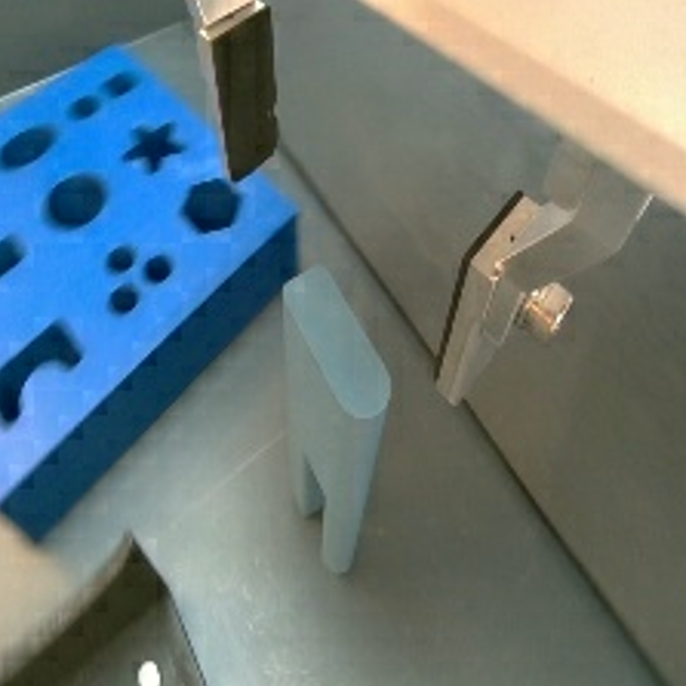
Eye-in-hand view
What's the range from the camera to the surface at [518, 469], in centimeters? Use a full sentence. From where the picture was taken, the surface at [518, 469] is about 31.1 cm away.
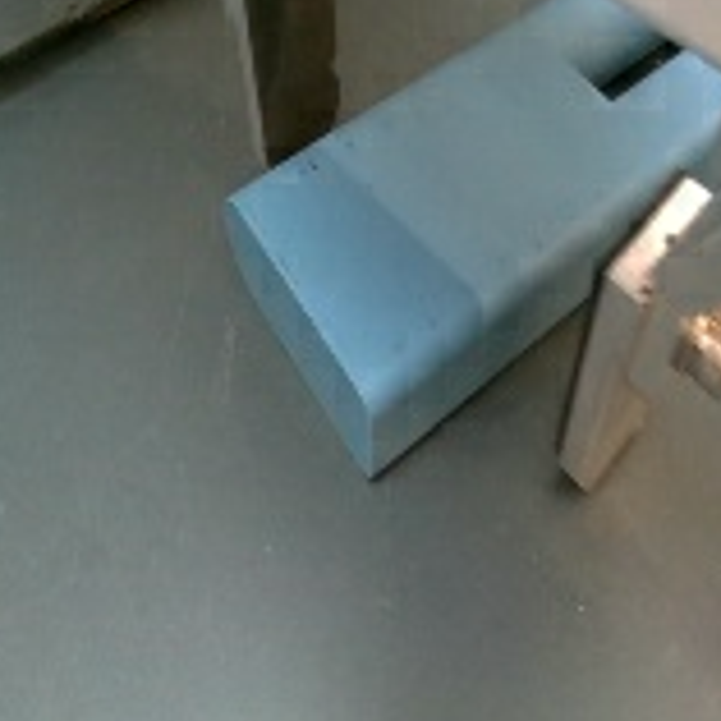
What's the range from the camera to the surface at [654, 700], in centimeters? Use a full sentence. From where the picture was taken, the surface at [654, 700] is about 11.1 cm away.
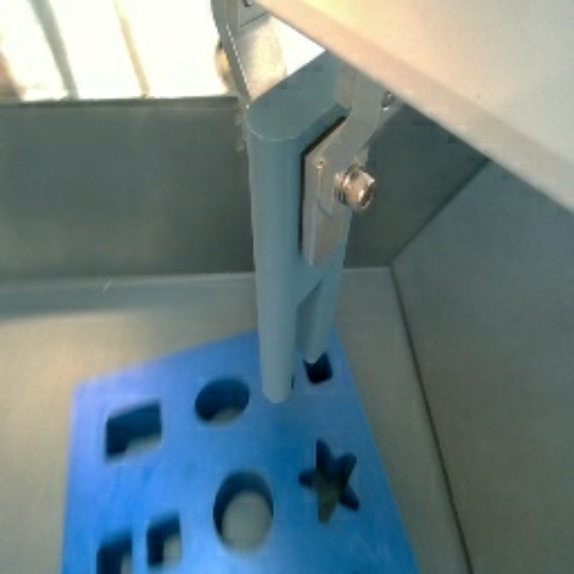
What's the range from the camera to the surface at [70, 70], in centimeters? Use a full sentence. From where the picture was taken, the surface at [70, 70] is about 33.9 cm away.
